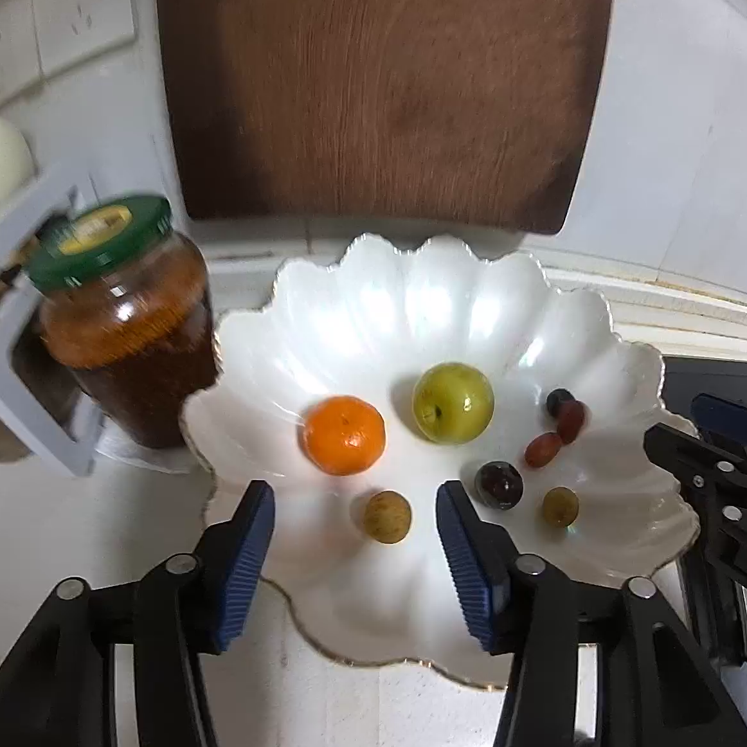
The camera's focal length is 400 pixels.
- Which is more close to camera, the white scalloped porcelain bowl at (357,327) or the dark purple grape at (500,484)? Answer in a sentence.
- From the camera's viewpoint, the closer of the white scalloped porcelain bowl at (357,327) and the dark purple grape at (500,484) is the dark purple grape.
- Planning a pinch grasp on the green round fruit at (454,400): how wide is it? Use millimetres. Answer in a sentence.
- The green round fruit at (454,400) is roughly 47 millimetres across.
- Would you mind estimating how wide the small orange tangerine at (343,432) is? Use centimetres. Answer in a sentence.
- The physical width of the small orange tangerine at (343,432) comes out to 4.5 centimetres.
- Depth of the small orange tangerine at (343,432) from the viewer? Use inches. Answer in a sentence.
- From where the picture was taken, the small orange tangerine at (343,432) is about 8.2 inches away.
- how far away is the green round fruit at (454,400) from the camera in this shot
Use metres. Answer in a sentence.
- The estimated depth of the green round fruit at (454,400) from the camera is 0.210 metres.
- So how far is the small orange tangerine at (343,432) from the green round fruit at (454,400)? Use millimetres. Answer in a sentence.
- The vector from the small orange tangerine at (343,432) to the green round fruit at (454,400) has a length of 62 millimetres.
